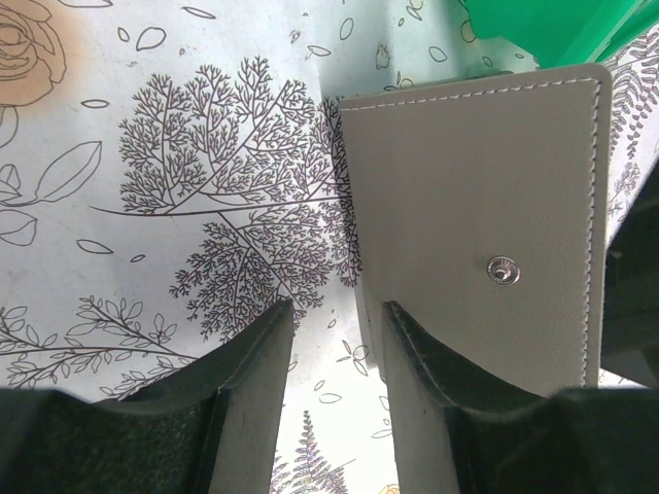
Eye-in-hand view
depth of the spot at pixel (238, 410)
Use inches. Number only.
2.9
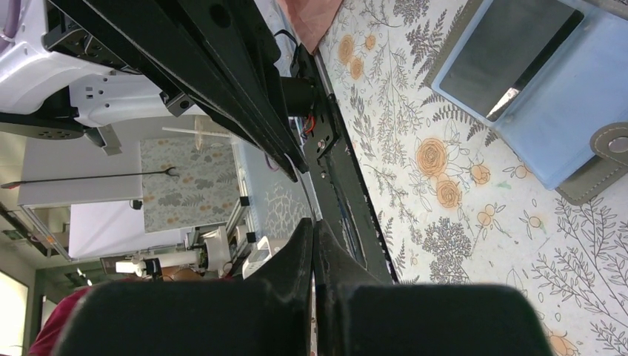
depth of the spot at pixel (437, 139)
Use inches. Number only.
12.5
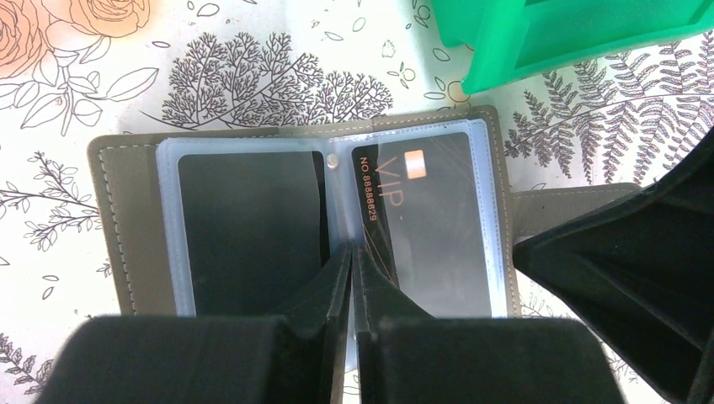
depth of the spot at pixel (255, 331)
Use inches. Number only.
1.3
